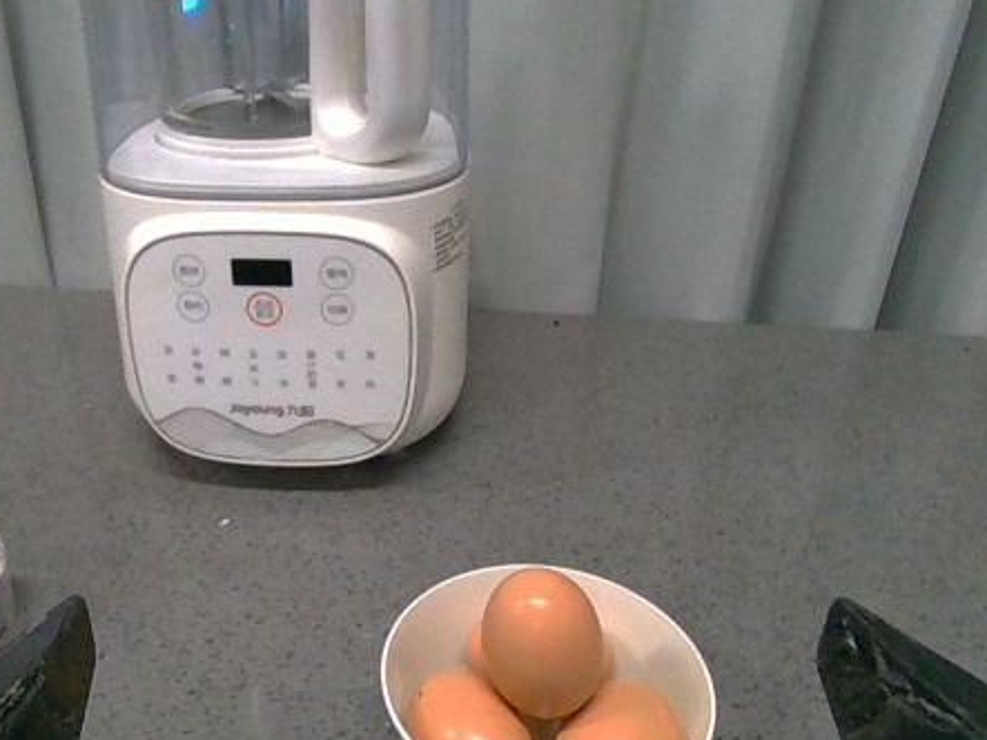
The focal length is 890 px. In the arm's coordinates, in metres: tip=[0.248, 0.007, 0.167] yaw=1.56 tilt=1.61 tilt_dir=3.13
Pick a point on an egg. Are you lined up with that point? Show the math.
Egg: at (540, 640)
Spot straight below the gripper: below the image
Gap right in the image ≈ 0.047 m
Gap up in the image ≈ 0.154 m
Image right, in the arm's axes = (cos(yaw), sin(yaw)) = (cos(1.56), sin(1.56)) = (0.011, 1.000)
Image up, in the arm's axes = (-sin(yaw), cos(yaw)) = (-1.000, 0.011)
Move = gap right * image right + gap up * image up = 0.047 * (0.011, 1.000) + 0.154 * (-1.000, 0.011) = (-0.153, 0.049) m
Goal = tip + move = (0.248, 0.007) + (-0.153, 0.049) = (0.095, 0.056) m
Distance to move = sqrt((-0.153)^2 + 0.049^2) = 0.161 m
Lined up (within 0.02 m)? 0.161 >= 0.02, so no
